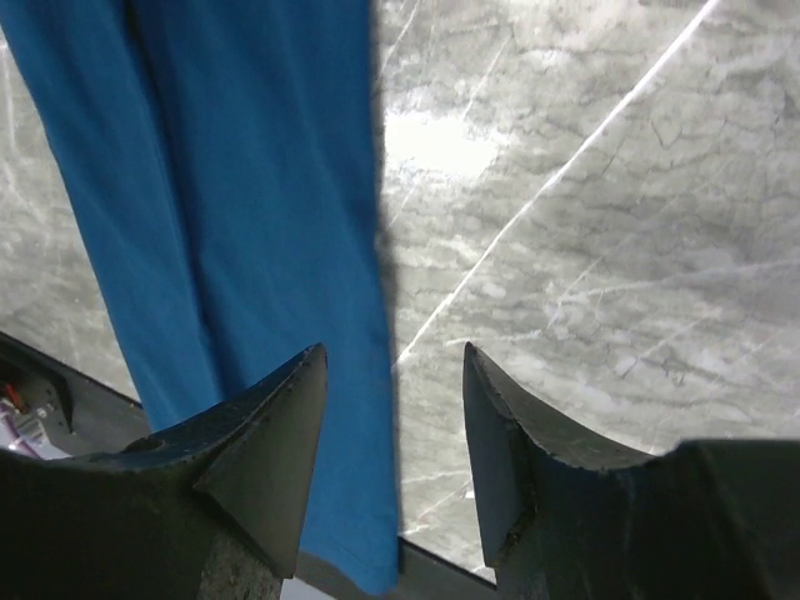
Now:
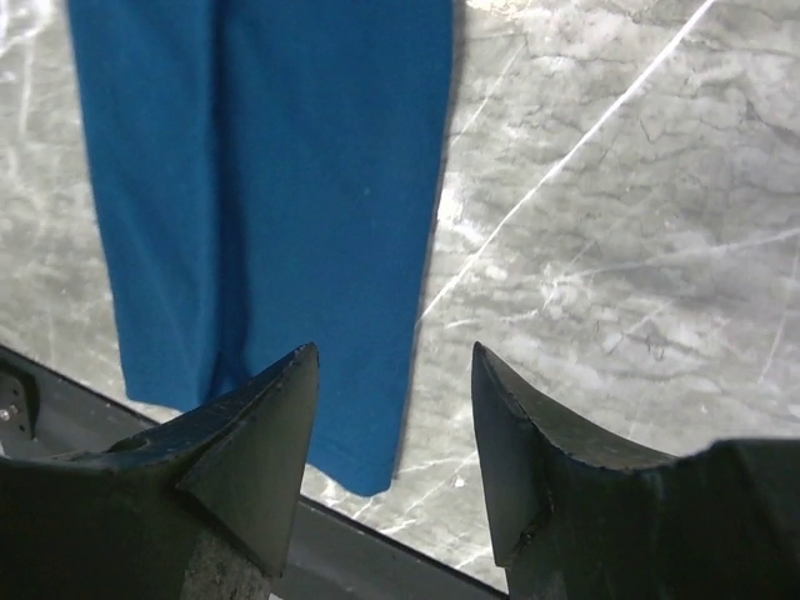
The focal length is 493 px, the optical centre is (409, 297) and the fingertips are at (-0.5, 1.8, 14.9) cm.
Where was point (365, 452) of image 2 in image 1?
[368, 464]
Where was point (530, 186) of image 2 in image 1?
[526, 198]
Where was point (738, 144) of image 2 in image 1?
[773, 147]
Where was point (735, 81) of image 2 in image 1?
[770, 72]
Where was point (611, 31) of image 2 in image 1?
[614, 17]
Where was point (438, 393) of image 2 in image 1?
[441, 408]
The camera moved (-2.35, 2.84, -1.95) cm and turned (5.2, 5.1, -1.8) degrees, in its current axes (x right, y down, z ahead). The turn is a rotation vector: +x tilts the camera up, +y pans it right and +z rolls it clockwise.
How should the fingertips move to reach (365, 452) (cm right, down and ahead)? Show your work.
In image 1: (368, 464)
Lens distortion: small
With the camera's turn undone = (368, 464) rotated by (-5.2, -5.1, 1.8) degrees = (315, 516)
Shift in y = 516 - 452 = 64 px
Pixels from centre = 516 - 297 = 219 px
Depth = (focal length * move down - pixels from centre * move ahead) / shift = (493 * 2.84 - 219 * (-1.95)) / 64 = (1400.12 - (-427.05)) / 64 = 1827.17 / 64 = 28.5 cm
Right of the camera = (x - centre x) * depth / focal length = (365 - 409) * 28.5 / 493 = -2.5 cm
Down from the camera = (y - centre y) * depth / focal length = (452 - 297) * 28.5 / 493 = 9.0 cm
From the fingertips = (right, down, depth) - fingertips = (-2.5, 9.0, 28.5) - (-0.5, 1.8, 14.9) = (-2.0, 7.2, 13.6) cm
Between the fingers? no
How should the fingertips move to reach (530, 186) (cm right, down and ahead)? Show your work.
In image 1: (526, 198)
Lens distortion: small
With the camera's turn undone = (526, 198) rotated by (-5.2, -5.1, 1.8) degrees = (481, 248)
Shift in y = 248 - 186 = 62 px
Pixels from centre = 248 - 297 = -49 px
Depth = (focal length * move down - pixels from centre * move ahead) / shift = (493 * 2.84 - (-49) * (-1.95)) / 62 = (1400.12 - 95.55) / 62 = 1304.57 / 62 = 21.0 cm
Right of the camera = (x - centre x) * depth / focal length = (530 - 409) * 21.0 / 493 = 5.2 cm
Down from the camera = (y - centre y) * depth / focal length = (186 - 297) * 21.0 / 493 = -4.7 cm
From the fingertips = (right, down, depth) - fingertips = (5.2, -4.7, 21.0) - (-0.5, 1.8, 14.9) = (5.7, -6.5, 6.1) cm
Between the fingers? no
